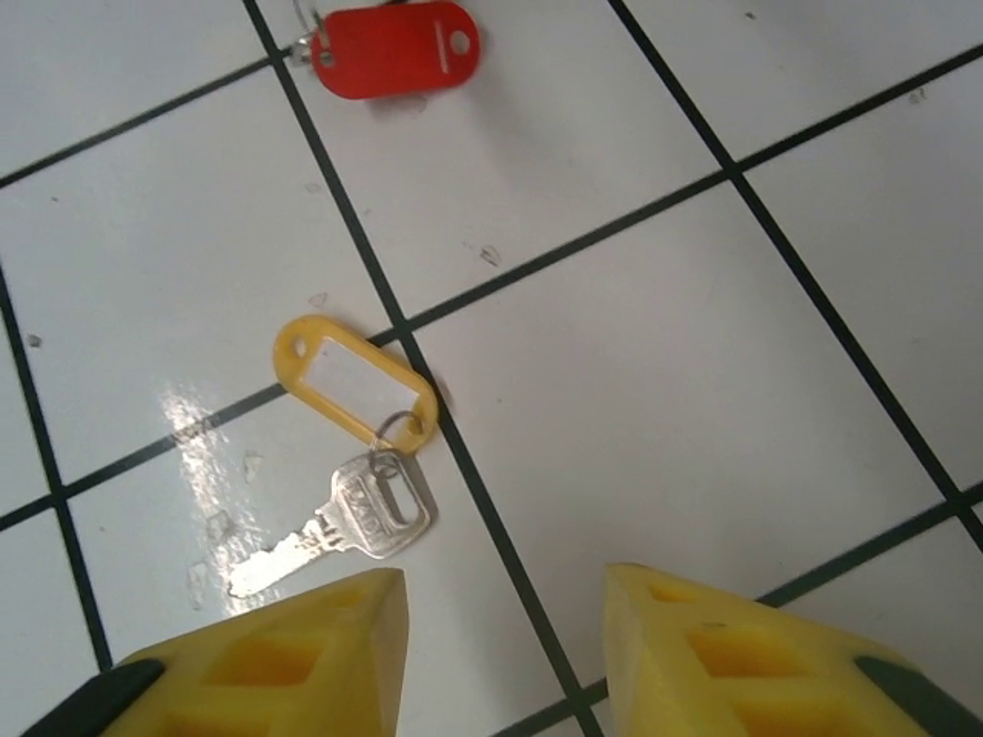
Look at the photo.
[request] Using the camera axes x forward, y left, z up, what are the x, y, z coordinates of the silver key in metres?
[reply] [0.150, 0.035, -0.038]
